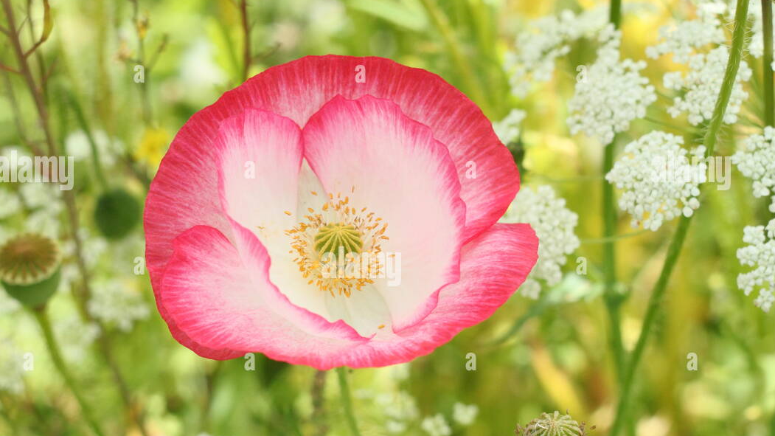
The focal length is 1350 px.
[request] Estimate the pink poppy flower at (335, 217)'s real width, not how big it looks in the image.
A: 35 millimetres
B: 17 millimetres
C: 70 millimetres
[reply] C
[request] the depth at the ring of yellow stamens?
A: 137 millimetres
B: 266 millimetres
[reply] B
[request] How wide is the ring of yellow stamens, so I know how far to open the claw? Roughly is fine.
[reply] 19 millimetres.
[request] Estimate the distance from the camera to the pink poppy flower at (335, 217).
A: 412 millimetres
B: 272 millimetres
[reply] B
